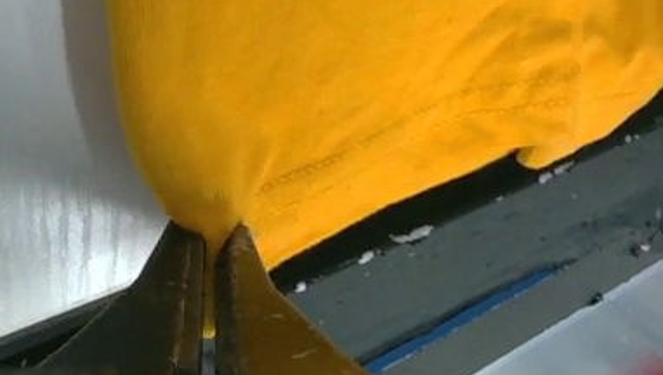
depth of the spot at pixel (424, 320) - 28 centimeters
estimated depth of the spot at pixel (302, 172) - 16 centimeters
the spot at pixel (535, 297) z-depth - 33 centimeters
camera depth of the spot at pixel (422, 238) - 23 centimeters
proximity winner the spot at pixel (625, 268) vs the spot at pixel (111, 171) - the spot at pixel (111, 171)
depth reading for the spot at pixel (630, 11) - 21 centimeters
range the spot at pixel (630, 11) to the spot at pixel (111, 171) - 14 centimeters
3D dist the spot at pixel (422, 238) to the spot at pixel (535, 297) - 12 centimeters
